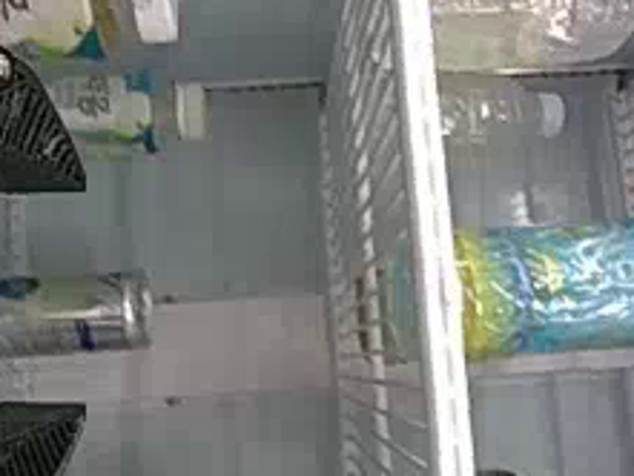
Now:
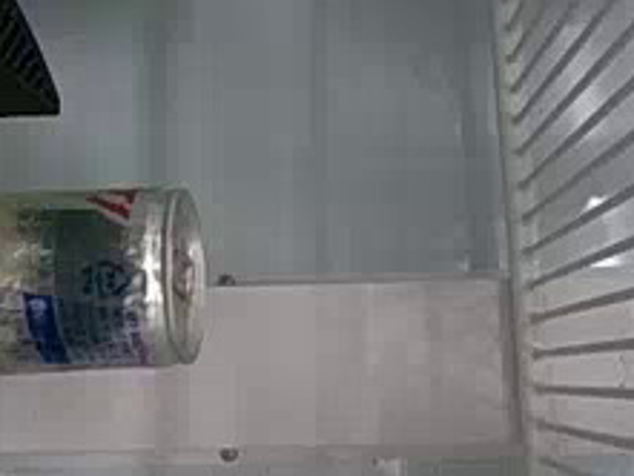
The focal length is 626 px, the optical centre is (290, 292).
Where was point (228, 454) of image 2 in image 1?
[171, 401]
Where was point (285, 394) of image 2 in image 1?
[204, 364]
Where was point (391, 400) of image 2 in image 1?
[264, 365]
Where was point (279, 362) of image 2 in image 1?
[200, 346]
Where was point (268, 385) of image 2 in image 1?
[194, 359]
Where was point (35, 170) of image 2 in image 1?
[51, 236]
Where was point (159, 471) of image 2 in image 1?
[132, 411]
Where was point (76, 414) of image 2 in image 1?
[83, 380]
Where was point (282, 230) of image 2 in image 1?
[200, 269]
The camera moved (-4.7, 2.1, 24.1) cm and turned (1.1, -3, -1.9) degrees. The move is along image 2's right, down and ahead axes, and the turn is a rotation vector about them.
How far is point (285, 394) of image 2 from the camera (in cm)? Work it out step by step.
Match in image 1: (204, 364)
Lens distortion: small
Without the rotation = (204, 364) rotated by (-1.1, 3, 1.9) degrees = (234, 373)
Shift in x = 234 - 285 = -51 px
Pixels from centre = 234 - 290 = -56 px
Depth = (focal length · move right - pixels from centre · move ahead) / shift = (626 · (-4.7) - (-56) · 24.1) / (-51) = (-2942.2 - (-1349.6)) / (-51) = -1592.6 / (-51) = 31.2 cm
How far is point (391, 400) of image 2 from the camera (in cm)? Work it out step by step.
Match in image 1: (264, 365)
Lens distortion: small
Without the rotation = (264, 365) rotated by (-1.1, 3, 1.9) degrees = (294, 377)
Shift in x = 294 - 391 = -97 px
Pixels from centre = 294 - 290 = 4 px
Depth = (focal length · move right - pixels from centre · move ahead) / shift = (626 · (-4.7) - 4 · 24.1) / (-97) = (-2942.2 - 96.4) / (-97) = -3038.6 / (-97) = 31.3 cm
